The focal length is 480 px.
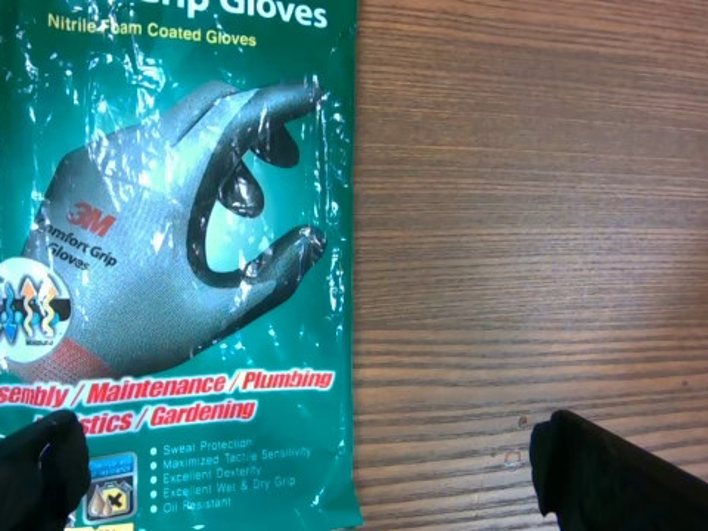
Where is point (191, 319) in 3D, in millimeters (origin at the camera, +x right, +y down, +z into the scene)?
(-54, 18, 154)

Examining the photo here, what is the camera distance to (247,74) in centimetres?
15.8

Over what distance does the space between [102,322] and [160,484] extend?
55 mm

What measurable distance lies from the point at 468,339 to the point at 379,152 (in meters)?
0.086

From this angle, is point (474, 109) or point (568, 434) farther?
point (474, 109)

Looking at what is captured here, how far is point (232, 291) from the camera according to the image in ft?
0.519

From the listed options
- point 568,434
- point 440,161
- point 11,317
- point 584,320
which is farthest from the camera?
point 584,320

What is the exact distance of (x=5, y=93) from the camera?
13.5cm

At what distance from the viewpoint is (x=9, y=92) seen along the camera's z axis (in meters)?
0.136

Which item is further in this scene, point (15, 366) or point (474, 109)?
point (474, 109)

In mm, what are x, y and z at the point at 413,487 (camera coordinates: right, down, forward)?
(24, 91, 197)

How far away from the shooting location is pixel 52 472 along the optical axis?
8.0 cm

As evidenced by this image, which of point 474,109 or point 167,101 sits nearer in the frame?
point 167,101

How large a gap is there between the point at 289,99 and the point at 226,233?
0.168 feet

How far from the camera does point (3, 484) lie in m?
0.067

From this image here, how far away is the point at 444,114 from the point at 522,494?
0.167 meters

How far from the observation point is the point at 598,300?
225mm

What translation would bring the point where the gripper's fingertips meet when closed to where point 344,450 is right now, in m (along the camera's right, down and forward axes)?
(0.005, 0.033, 0.079)

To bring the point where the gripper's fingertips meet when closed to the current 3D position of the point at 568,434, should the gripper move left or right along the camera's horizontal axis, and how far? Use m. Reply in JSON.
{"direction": "right", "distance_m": 0.048}

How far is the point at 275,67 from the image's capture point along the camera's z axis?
0.161 meters

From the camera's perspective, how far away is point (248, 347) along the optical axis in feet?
0.524

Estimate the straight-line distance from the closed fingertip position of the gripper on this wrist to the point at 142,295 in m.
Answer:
0.084

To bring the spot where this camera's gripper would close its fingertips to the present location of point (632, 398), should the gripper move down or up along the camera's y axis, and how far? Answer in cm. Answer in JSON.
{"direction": "down", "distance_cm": 2.8}

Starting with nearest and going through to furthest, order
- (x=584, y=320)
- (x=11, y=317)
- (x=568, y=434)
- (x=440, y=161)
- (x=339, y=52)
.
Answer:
1. (x=568, y=434)
2. (x=11, y=317)
3. (x=339, y=52)
4. (x=440, y=161)
5. (x=584, y=320)

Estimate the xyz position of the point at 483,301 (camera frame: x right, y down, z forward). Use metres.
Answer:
(0.054, 0.015, 0.206)

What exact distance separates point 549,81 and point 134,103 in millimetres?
173

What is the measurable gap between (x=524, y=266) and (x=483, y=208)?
3.2cm
